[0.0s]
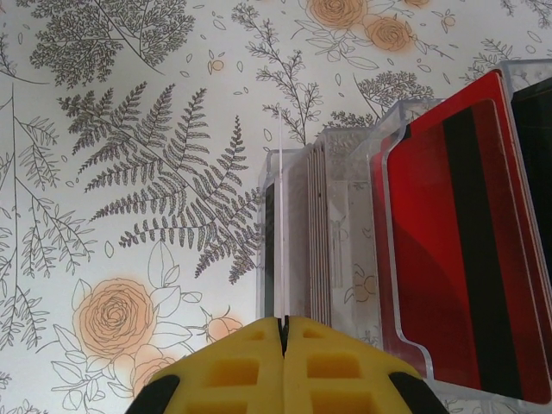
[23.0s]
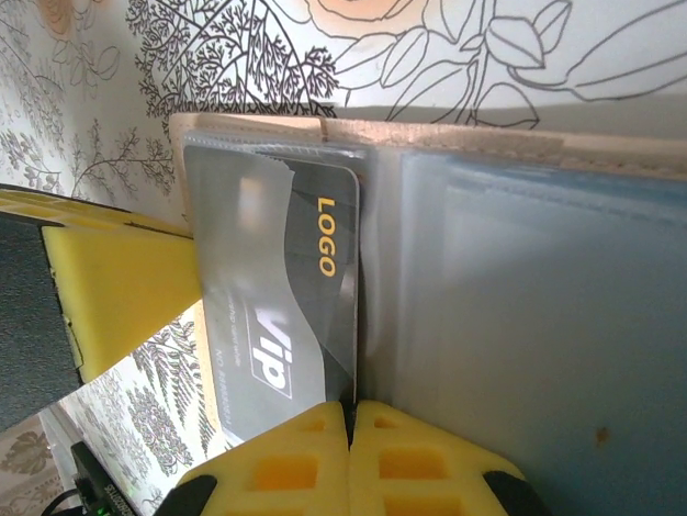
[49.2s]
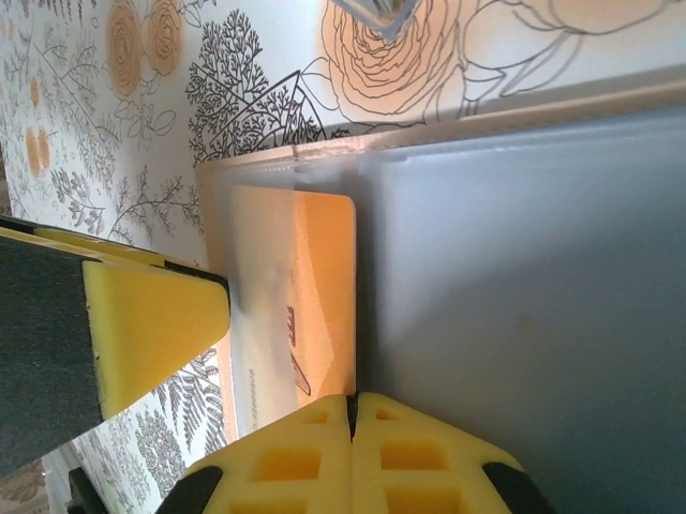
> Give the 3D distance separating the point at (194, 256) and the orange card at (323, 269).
83 millimeters.
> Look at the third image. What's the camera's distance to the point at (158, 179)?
174 millimeters.
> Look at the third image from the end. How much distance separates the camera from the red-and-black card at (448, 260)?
108 millimeters.
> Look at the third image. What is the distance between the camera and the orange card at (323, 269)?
97 millimeters.
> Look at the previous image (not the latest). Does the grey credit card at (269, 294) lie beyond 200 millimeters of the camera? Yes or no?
No.
